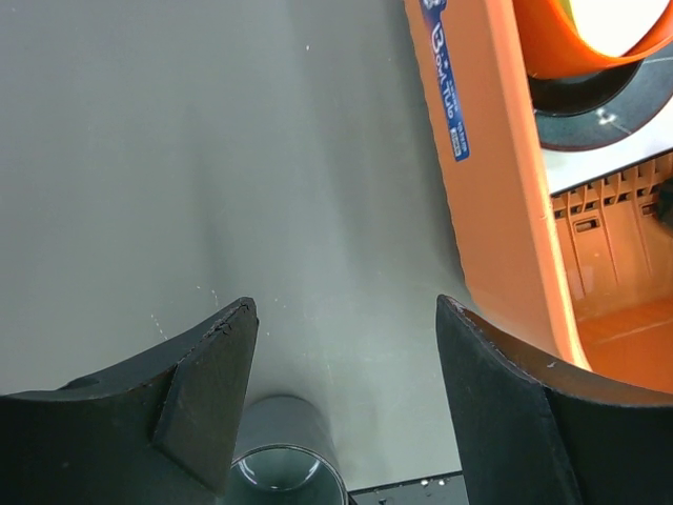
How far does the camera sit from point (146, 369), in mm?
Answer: 82 mm.
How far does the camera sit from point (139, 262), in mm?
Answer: 321 mm.
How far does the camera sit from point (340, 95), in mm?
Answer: 333 mm.
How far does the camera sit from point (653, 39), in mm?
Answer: 248 mm.
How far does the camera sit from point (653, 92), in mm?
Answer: 309 mm.
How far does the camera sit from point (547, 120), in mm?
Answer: 300 mm.
